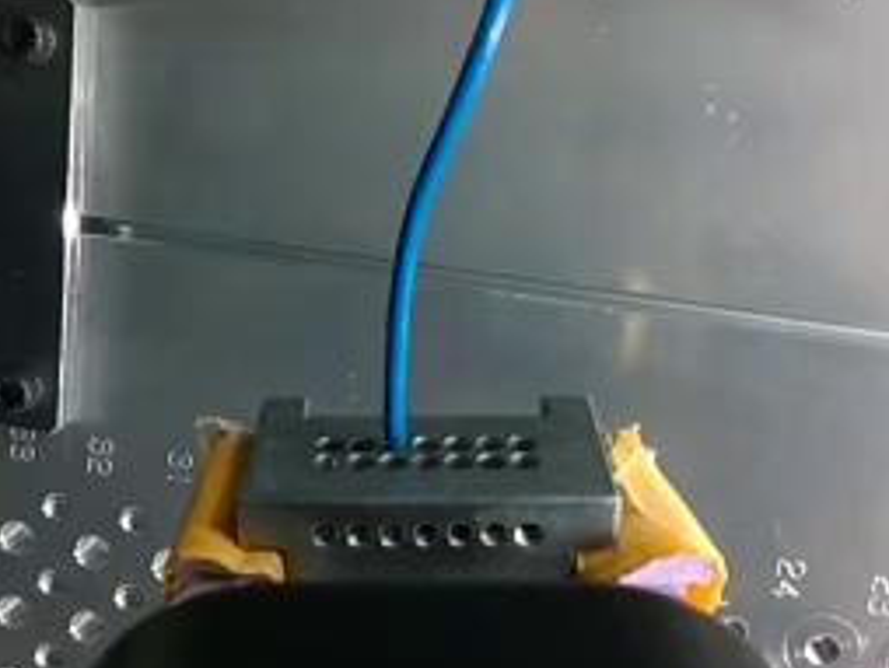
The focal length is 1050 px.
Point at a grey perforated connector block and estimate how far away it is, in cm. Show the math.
Location: (481, 505)
Edge pixels: (243, 489), (614, 489)
Apparent size = 614 - 243 = 371 px
Actual size ≈ 4.0 cm
Distance = focal length · actual size / apparent size = 1050 · 4.0 / 371 = 11.3 cm
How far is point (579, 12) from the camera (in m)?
0.21
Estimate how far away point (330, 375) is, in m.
0.24
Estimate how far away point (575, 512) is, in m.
0.11
